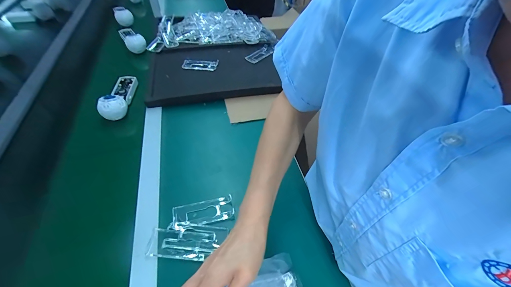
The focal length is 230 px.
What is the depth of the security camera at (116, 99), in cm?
62.5
